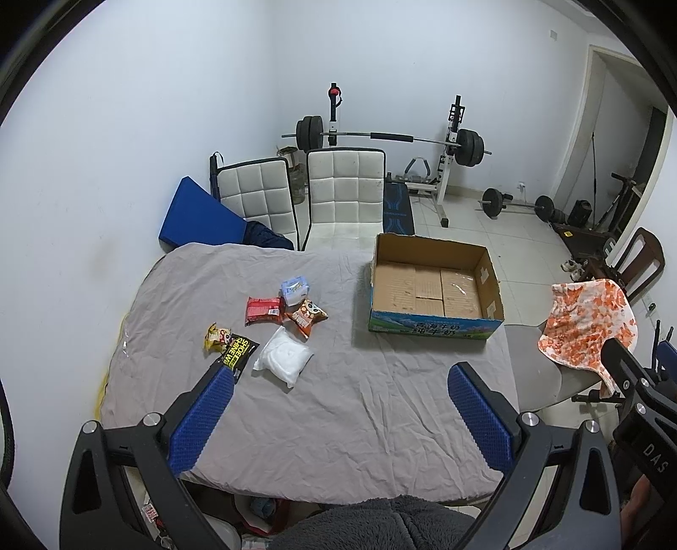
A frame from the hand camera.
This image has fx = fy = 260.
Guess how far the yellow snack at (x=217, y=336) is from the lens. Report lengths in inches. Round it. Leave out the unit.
24
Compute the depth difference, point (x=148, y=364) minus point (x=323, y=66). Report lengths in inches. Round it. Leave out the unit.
-37
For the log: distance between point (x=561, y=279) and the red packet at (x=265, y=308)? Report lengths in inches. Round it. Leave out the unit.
95
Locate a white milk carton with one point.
Not in frame.
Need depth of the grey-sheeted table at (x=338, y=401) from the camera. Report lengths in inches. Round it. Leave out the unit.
21
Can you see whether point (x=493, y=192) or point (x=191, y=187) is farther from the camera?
point (x=493, y=192)
